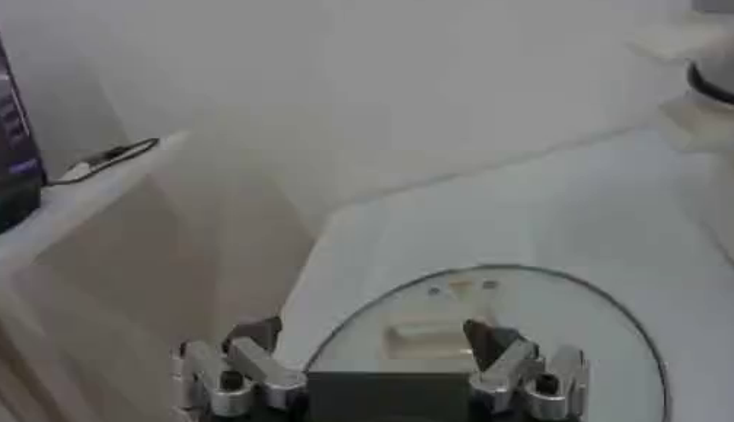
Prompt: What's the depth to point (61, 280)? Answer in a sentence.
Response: Judging by eye, point (61, 280) is 99.9 cm from the camera.

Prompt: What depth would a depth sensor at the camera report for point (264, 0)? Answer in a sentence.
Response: The distance between the lens and point (264, 0) is 65.6 cm.

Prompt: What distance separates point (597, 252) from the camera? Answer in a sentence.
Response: The photo places point (597, 252) at a depth of 45.7 cm.

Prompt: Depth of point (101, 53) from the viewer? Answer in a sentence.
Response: Point (101, 53) appears at a camera distance of 73.4 cm.

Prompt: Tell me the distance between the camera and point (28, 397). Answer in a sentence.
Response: The distance between the lens and point (28, 397) is 122.7 cm.

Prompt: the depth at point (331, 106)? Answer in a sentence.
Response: Seen from the camera, point (331, 106) lies at a depth of 71.3 cm.

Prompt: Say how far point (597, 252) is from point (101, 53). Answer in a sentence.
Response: The segment joining point (597, 252) and point (101, 53) has a length of 74.8 cm.

